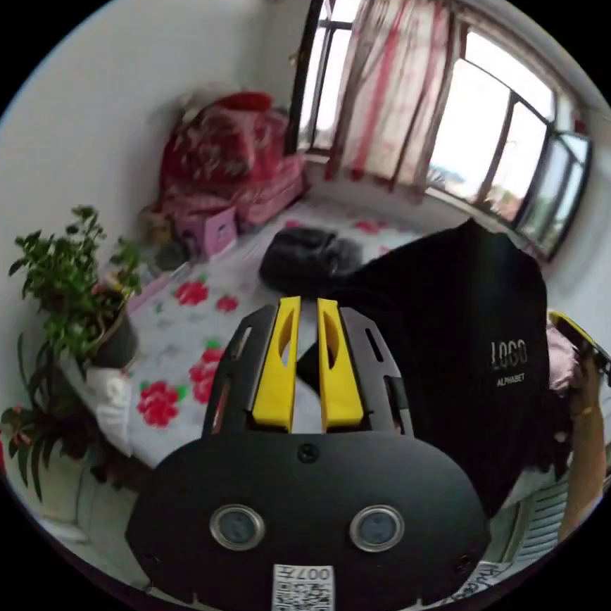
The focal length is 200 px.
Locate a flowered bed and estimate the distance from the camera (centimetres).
(183, 350), 58.1 cm
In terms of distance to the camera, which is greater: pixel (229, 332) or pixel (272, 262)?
pixel (272, 262)
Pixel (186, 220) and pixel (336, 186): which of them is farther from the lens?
pixel (336, 186)
